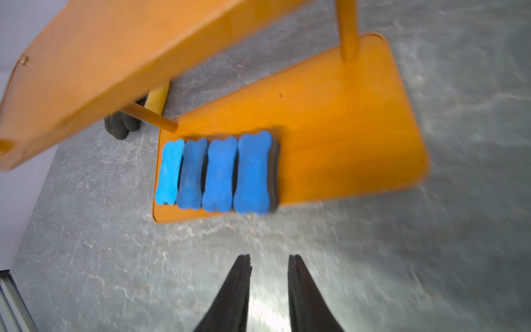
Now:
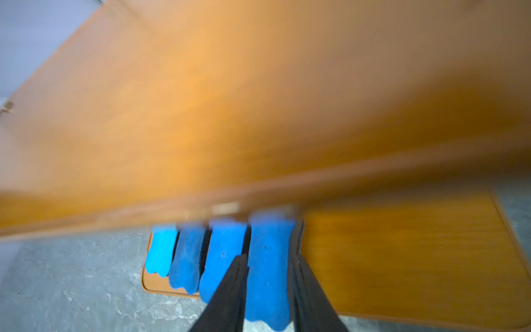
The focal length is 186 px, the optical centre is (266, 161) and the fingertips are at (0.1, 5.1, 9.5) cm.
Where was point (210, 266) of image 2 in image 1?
[209, 186]
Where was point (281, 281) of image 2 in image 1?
[263, 182]
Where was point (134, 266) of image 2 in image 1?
[146, 209]
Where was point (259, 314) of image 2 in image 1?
[248, 208]
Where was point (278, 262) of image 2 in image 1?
[259, 171]
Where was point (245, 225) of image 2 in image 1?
[234, 152]
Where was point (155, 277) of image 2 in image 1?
[165, 208]
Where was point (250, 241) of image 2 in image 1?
[238, 162]
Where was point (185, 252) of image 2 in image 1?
[188, 181]
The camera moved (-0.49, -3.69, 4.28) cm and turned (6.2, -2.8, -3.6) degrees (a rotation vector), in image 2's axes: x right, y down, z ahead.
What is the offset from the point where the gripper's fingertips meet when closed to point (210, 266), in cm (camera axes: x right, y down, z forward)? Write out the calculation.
Same point in image 1: (209, 186)
Lens distortion: small
Without the rotation = (209, 186) rotated by (-6.2, 2.8, 3.6) degrees = (216, 203)
Shift in y = 203 - 266 = -63 px
Pixels from centre = 203 - 161 = 42 px
Depth = (focal length * move down - pixels from centre * move ahead) / shift = (186 * (-3.69) - 42 * 4.28) / (-63) = (-686.34 - 179.76) / (-63) = -866.1 / (-63) = 13.7 cm
Right of the camera ~ -4.2 cm
Down from the camera ~ 7.2 cm
From the fingertips = (right, down, depth) - fingertips = (-4.2, 7.2, 13.7) - (0.1, 5.1, 9.5) = (-4.3, 2.1, 4.2) cm
Would the fingertips close on that exact spot? no
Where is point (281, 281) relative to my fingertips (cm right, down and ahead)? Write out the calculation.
Same point in image 1: (263, 182)
Lens distortion: small
Without the rotation = (263, 182) rotated by (-6.2, 2.8, 3.6) degrees = (270, 203)
Shift in y = 203 - 281 = -78 px
Pixels from centre = 203 - 161 = 42 px
Depth = (focal length * move down - pixels from centre * move ahead) / shift = (186 * (-3.69) - 42 * 4.28) / (-78) = (-686.34 - 179.76) / (-78) = -866.1 / (-78) = 11.1 cm
Right of the camera ~ 0.9 cm
Down from the camera ~ 6.7 cm
From the fingertips = (right, down, depth) - fingertips = (0.9, 6.7, 11.1) - (0.1, 5.1, 9.5) = (0.8, 1.6, 1.6) cm
Would the fingertips close on that exact spot? no
